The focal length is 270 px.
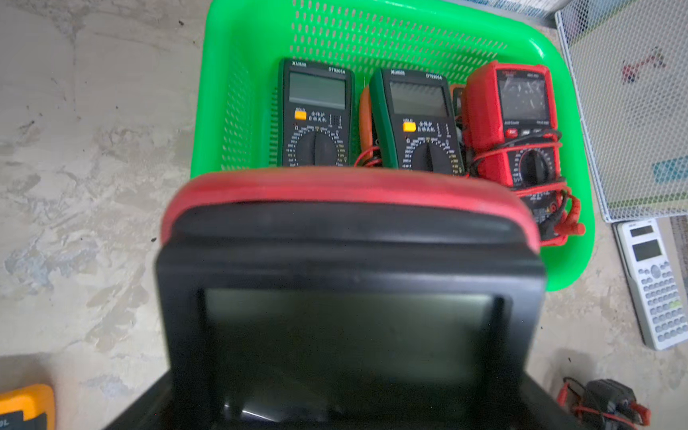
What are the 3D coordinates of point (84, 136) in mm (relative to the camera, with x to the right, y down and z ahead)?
(-249, -70, 253)

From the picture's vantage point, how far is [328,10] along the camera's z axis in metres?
0.233

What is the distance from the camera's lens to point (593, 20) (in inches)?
15.37

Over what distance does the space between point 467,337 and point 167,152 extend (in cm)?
30.5

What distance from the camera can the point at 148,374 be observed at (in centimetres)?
24.6

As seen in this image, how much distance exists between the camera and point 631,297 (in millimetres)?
399

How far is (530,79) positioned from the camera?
0.250 meters

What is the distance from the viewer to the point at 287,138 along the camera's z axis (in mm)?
264

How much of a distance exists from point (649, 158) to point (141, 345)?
62.1cm

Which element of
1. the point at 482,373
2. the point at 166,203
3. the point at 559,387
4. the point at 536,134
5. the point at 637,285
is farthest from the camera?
the point at 637,285

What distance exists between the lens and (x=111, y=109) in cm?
26.1

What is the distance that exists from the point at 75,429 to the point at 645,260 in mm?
698

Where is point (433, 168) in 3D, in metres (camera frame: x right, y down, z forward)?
(0.082, -0.040, 0.244)

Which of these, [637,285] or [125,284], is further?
[637,285]

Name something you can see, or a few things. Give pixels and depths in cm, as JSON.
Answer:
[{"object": "dark green meter", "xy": [316, 114], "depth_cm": 27.4}, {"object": "red meter", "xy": [512, 126], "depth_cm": 24.0}, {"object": "basket", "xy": [211, 73], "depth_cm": 19.5}]

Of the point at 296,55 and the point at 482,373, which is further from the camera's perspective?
the point at 296,55

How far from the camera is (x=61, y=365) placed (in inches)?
9.13

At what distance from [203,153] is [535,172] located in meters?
0.280
